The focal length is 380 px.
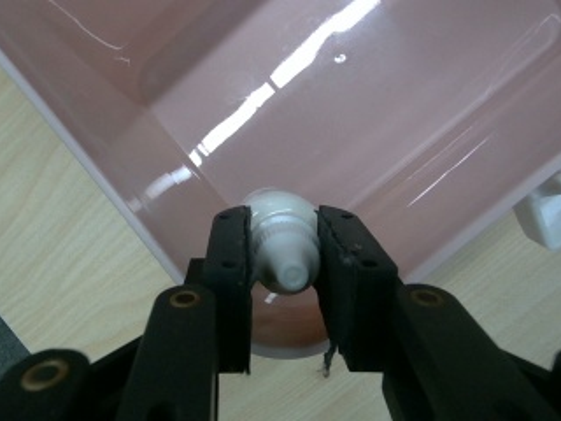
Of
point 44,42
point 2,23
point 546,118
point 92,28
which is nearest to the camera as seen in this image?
point 2,23

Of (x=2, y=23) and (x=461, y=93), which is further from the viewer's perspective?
(x=461, y=93)

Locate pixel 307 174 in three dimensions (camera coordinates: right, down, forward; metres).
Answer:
(0.015, -0.021, 0.222)

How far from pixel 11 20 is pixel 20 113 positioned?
13.6cm

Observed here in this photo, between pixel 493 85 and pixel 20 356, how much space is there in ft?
3.608

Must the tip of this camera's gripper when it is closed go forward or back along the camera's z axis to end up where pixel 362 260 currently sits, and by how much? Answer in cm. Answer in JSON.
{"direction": "back", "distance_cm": 3.8}

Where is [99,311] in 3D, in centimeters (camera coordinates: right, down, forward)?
(-11.2, 6.2, 22.7)

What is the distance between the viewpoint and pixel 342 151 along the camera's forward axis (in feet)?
0.726

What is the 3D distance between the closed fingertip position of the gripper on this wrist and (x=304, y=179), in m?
0.112

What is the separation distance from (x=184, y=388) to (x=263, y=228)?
5.1 cm

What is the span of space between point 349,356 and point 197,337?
1.35 inches

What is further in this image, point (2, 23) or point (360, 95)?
point (360, 95)

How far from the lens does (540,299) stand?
0.223 m

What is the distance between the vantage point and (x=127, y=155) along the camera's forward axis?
0.125 meters

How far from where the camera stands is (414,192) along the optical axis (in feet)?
0.726

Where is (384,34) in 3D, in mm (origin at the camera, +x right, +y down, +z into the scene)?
(58, -99, 218)

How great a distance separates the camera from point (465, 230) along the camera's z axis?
0.094 m

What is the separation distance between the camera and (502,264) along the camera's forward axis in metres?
0.223

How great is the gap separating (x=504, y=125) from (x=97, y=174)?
21.4 centimetres

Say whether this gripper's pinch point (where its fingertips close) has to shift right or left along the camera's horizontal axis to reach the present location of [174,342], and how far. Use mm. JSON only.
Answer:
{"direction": "left", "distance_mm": 17}

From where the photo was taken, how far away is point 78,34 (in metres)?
0.162

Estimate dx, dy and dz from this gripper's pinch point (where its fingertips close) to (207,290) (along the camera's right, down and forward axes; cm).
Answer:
(-1.5, 0.7, -4.3)

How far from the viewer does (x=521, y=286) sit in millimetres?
223

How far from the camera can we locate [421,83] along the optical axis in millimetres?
219

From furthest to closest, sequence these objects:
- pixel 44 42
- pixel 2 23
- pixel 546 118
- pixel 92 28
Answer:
pixel 546 118, pixel 92 28, pixel 44 42, pixel 2 23

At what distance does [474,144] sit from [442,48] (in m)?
0.056
